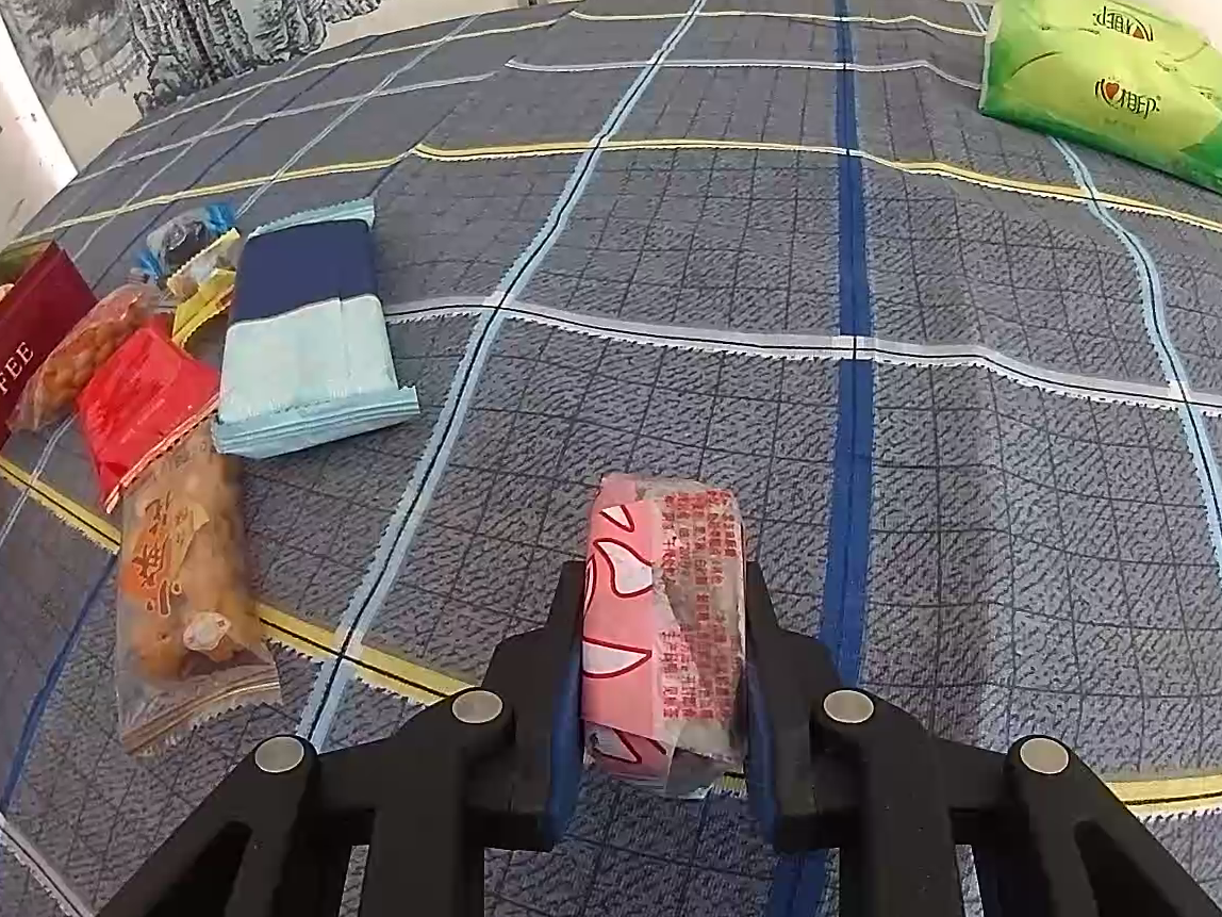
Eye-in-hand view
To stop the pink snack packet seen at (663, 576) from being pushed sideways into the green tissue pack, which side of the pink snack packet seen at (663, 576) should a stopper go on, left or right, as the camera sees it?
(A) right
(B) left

(A) right

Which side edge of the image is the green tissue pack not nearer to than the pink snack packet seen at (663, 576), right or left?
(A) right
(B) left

(B) left

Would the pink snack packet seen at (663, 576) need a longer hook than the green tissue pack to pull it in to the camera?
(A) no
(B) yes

(A) no

